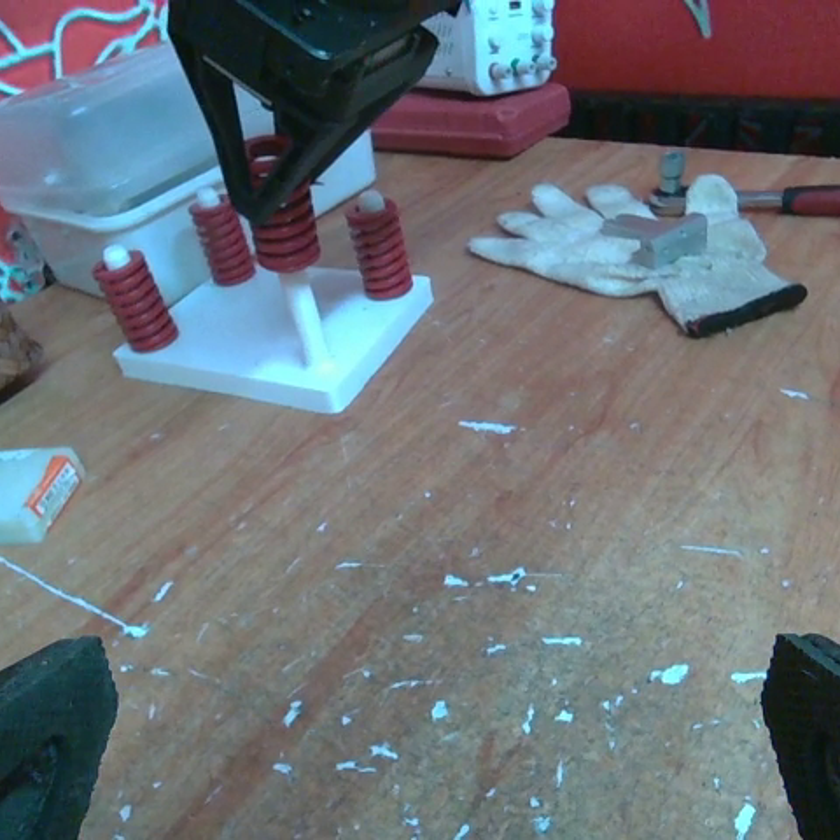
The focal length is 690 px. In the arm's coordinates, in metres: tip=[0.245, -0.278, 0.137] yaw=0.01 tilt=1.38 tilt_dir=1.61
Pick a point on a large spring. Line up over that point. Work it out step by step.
Large spring: pixel (126, 280)
Where the gripper would land: below the picture
Gap right in the picture ≈ -0.180 m
Gap up in the picture ≈ 0.292 m
Picture right, in the arm's axes = (cos(yaw), sin(yaw)) = (cos(0.01), sin(0.01)) = (1.000, 0.010)
Picture up, in the arm's axes = (-sin(yaw), cos(yaw)) = (-0.010, 1.000)
Move = gap right * picture right + gap up * picture up = -0.180 * (1.000, 0.010) + 0.292 * (-0.010, 1.000) = (-0.183, 0.290) m
Target = tip + move = (0.245, -0.278) + (-0.183, 0.290) = (0.062, 0.012) m
Distance to move = sqrt((-0.183)^2 + 0.290^2) = 0.343 m
Lined up before moving (within 0.02 m)? 0.343 >= 0.02, so no
